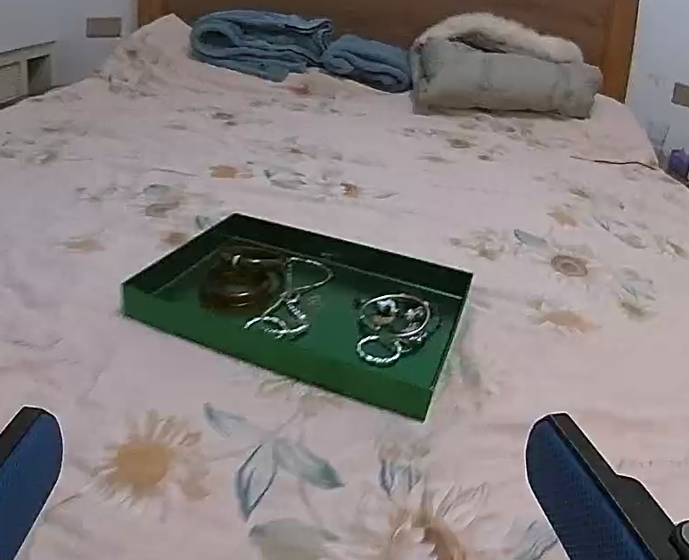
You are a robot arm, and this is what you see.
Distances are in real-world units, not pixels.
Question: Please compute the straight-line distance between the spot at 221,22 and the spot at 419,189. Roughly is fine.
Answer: 99 cm

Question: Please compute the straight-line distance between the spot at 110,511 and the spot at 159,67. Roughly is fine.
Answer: 150 cm

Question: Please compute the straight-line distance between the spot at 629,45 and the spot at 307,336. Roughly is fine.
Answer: 182 cm

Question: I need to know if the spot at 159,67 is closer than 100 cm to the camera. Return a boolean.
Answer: False

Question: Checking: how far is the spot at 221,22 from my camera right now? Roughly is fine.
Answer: 150 cm

